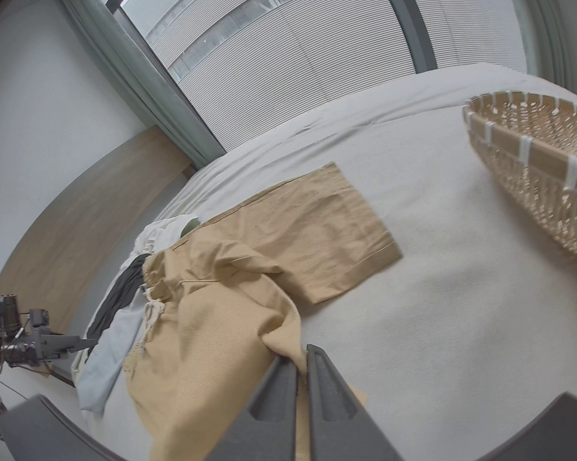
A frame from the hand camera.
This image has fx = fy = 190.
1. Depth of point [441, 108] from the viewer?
29.9cm
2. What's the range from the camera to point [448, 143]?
21.3cm
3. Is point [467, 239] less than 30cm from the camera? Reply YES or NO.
YES
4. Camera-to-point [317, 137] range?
46.9cm
